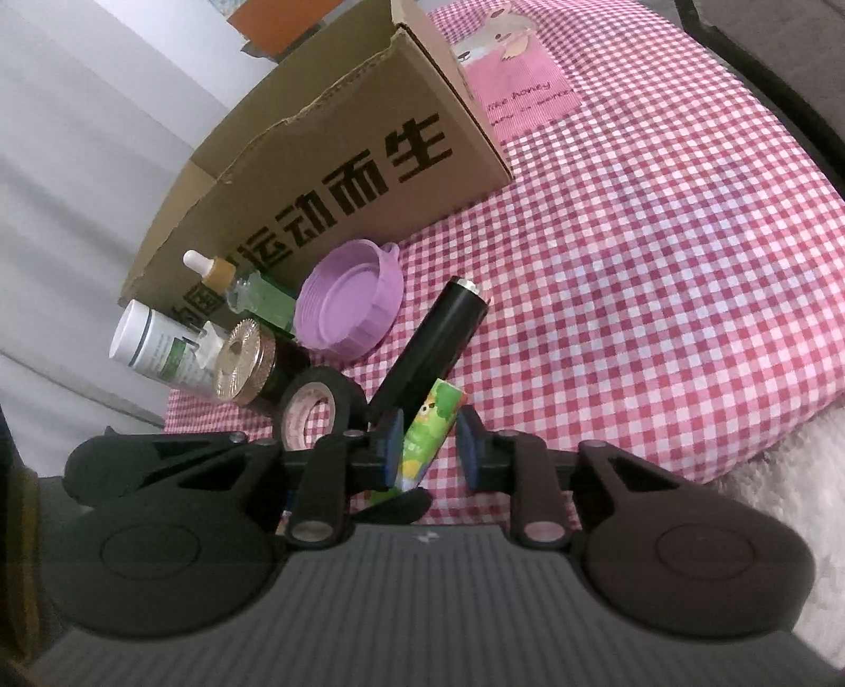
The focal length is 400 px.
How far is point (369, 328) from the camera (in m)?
0.202
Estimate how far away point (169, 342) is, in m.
0.252
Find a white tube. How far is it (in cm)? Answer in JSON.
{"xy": [153, 352], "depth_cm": 24.0}
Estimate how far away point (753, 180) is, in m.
0.126
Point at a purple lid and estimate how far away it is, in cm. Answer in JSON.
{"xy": [348, 302], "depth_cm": 24.1}
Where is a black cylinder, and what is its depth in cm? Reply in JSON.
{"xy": [430, 349], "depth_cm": 17.2}
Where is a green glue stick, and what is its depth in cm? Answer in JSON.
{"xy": [426, 429], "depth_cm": 15.1}
